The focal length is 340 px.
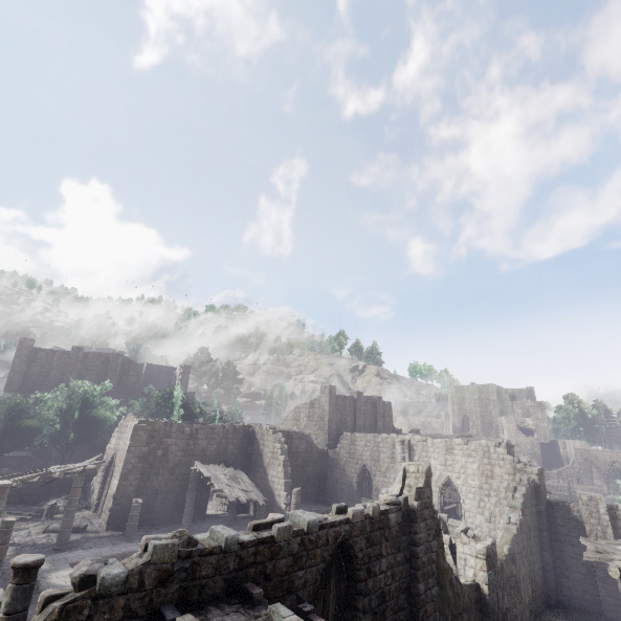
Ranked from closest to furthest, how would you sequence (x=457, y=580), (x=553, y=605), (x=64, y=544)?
1. (x=457, y=580)
2. (x=64, y=544)
3. (x=553, y=605)

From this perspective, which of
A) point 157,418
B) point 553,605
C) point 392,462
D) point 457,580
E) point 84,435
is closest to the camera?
point 457,580

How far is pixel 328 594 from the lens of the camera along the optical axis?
9.61 m

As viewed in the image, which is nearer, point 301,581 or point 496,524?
point 301,581

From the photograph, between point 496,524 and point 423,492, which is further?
point 496,524

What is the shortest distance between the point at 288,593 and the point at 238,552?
80.8 inches

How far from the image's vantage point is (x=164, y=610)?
6369mm

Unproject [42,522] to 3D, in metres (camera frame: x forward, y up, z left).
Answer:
(22.89, -14.36, 18.04)

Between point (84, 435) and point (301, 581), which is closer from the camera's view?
point (301, 581)

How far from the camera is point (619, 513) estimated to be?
20.1 metres

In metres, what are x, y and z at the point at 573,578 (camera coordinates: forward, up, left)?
(20.35, -16.64, -16.25)

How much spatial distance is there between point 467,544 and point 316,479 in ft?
69.9

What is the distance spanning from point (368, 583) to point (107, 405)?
32.8 m

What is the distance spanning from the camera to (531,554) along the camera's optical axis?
19.6 m

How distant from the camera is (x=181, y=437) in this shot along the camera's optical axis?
86.6 ft

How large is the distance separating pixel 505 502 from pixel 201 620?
24.0m

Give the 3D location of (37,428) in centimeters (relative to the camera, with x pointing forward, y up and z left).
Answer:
(3103, -1093, 2491)

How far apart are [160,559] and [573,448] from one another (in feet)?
265

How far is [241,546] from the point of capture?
25.4 feet

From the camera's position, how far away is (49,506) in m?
23.6

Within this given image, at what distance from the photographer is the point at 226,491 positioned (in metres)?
21.8

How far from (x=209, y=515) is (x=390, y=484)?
15.3 m

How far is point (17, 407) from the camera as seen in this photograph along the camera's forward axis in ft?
101
